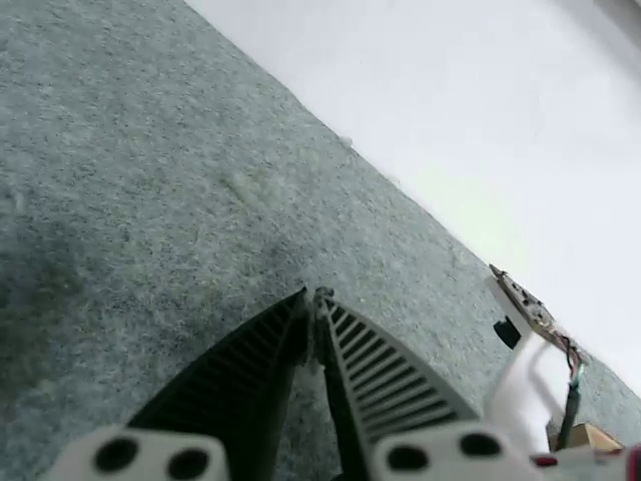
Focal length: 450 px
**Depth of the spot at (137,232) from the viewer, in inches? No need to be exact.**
9

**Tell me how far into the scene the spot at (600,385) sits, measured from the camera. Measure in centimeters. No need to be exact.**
47

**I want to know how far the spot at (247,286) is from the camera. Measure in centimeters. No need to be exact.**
26

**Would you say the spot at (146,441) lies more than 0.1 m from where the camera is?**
No

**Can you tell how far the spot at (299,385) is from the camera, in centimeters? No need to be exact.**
24

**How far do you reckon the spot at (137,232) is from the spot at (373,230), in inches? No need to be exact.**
8

